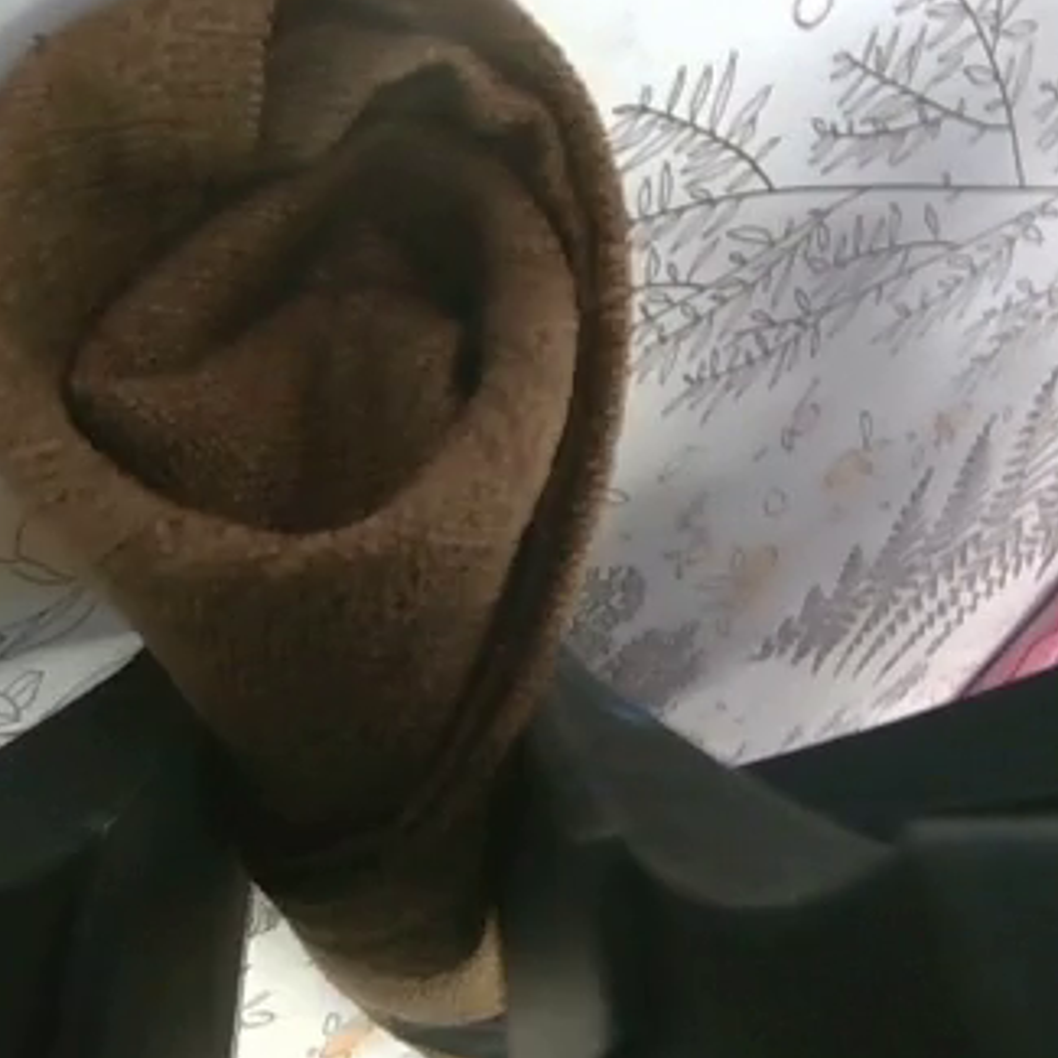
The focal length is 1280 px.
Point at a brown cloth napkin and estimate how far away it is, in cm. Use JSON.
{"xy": [284, 255], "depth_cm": 10.6}
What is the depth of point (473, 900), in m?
0.118
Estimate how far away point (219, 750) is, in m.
0.102
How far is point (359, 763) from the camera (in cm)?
10.3
